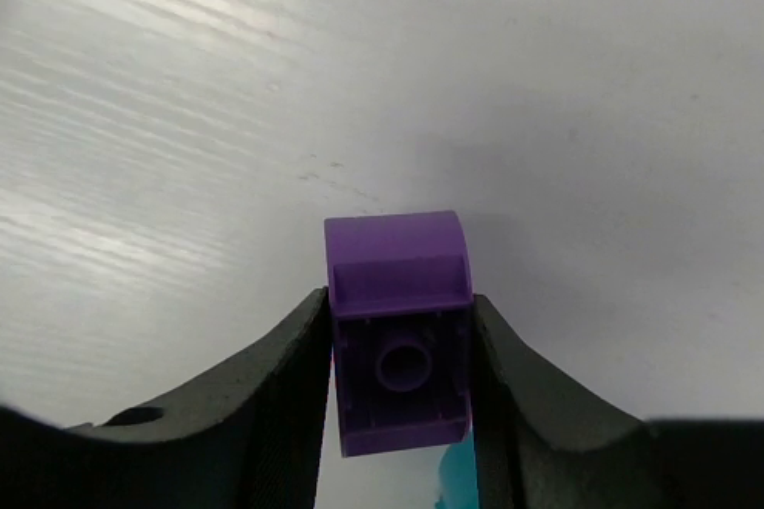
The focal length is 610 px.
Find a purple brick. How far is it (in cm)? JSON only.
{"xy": [398, 267], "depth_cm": 13.1}
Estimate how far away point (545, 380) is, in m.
0.092
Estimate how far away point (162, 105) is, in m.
0.181
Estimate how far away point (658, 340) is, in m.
0.221
